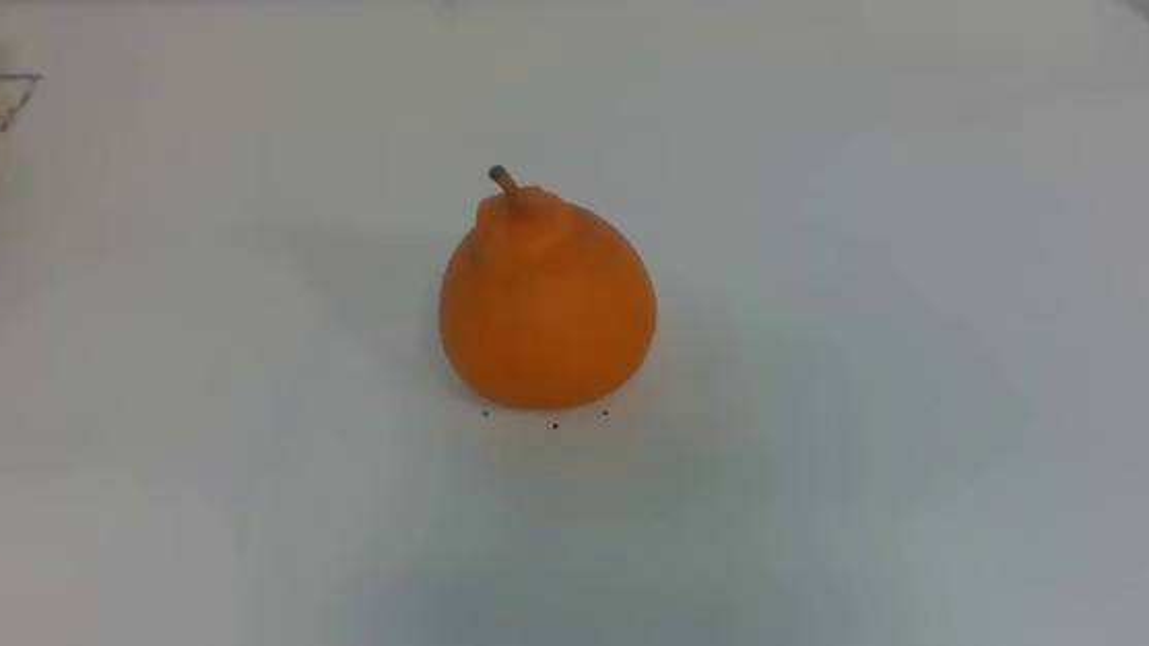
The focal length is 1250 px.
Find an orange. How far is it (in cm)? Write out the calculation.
Position in the image: (547, 304)
Edge pixels: (449, 261), (643, 358)
Size in the image = sqrt((643 - 449)^2 + (358 - 261)^2) = 217 px
Physical size ≈ 8.2 cm
Depth = focal length * physical size / size in the image = 1250 * 8.2 / 217 = 47.2 cm
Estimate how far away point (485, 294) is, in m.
0.461
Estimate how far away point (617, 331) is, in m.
0.473
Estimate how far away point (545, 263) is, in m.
0.452
